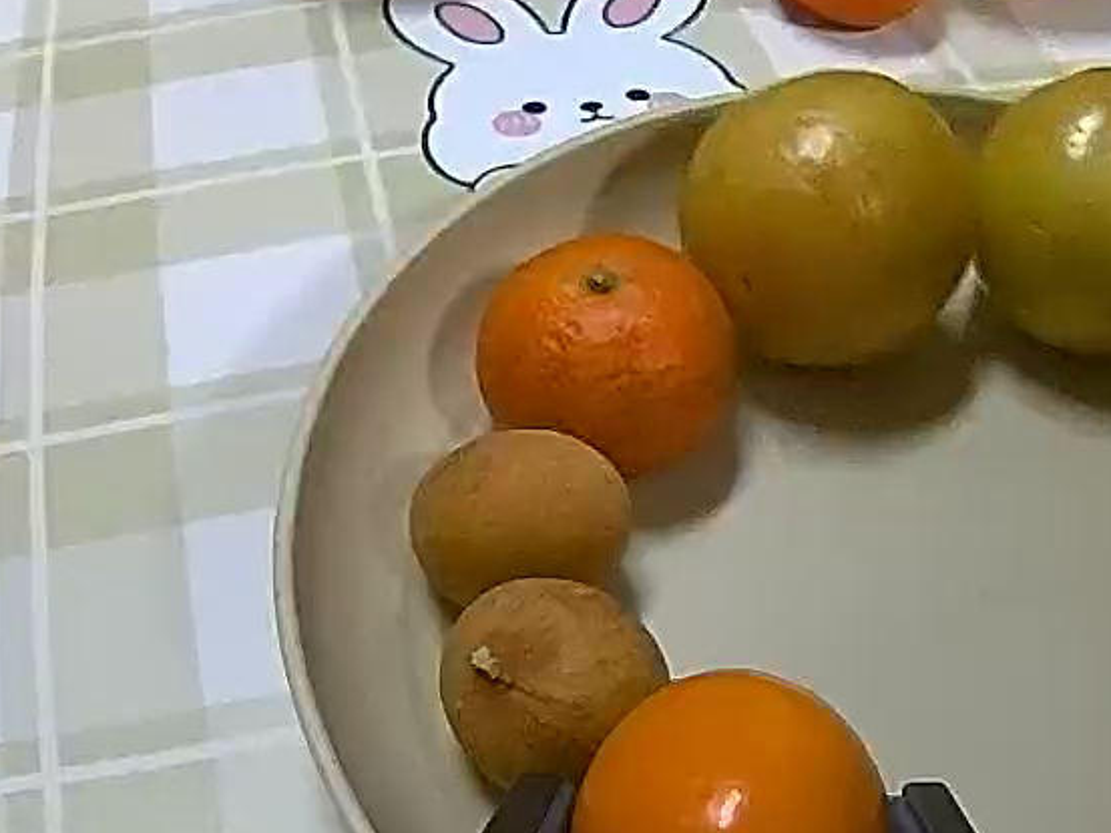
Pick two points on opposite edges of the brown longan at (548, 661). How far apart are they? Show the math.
Actual size ≈ 2.6 cm
Edges: (465, 753), (610, 595)
Size in the image = √((610 - 465)² + (753 - 595)²) = 214 px
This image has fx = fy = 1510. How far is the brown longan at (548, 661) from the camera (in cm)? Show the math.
Distance = focal length · actual size / size in the image = 1510 · 2.6 / 214 = 18.3 cm
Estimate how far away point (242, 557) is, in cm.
21.7
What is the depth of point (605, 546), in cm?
19.8
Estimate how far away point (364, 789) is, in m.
0.16
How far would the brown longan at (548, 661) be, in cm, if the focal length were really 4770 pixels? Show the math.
Distance = focal length · actual size / size in the image = 4770 · 2.6 / 214 = 58.0 cm
